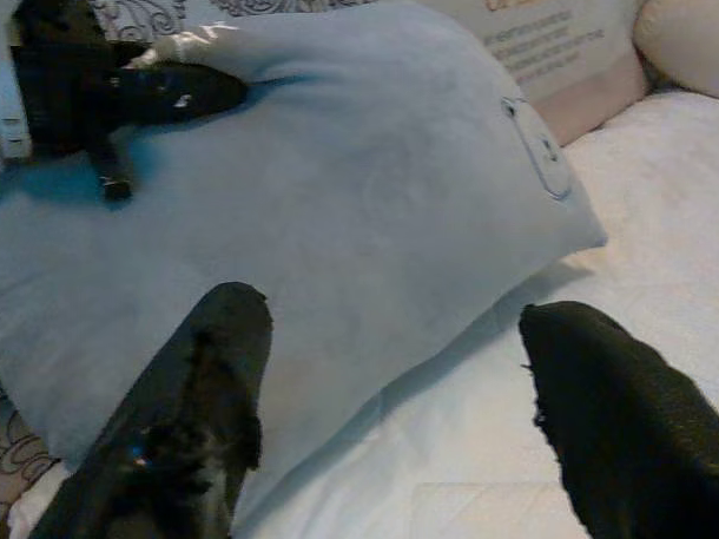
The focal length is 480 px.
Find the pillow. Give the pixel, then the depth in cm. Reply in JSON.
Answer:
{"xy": [370, 216], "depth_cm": 28.4}

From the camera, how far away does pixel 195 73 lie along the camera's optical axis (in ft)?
0.800

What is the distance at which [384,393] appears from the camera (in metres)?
0.322

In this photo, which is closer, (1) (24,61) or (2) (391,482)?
(1) (24,61)

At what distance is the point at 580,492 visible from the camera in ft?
0.259

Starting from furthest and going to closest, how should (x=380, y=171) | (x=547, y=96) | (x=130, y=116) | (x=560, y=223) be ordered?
(x=547, y=96)
(x=560, y=223)
(x=380, y=171)
(x=130, y=116)

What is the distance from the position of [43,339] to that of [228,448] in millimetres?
194

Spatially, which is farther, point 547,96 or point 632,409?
point 547,96

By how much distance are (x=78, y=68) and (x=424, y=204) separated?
0.631 feet

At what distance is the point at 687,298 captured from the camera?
0.400 meters

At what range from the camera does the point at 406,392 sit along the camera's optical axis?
12.68 inches

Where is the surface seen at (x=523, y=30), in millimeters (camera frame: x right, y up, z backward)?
(207, 302, -606)

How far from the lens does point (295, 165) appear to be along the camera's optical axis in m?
0.269

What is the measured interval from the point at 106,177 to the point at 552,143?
0.307 m

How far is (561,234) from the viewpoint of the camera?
36.6cm

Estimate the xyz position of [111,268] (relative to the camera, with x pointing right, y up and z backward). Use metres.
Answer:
(-0.118, 0.000, -0.227)

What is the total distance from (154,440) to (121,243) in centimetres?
19.5

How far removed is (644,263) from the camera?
44.4 cm
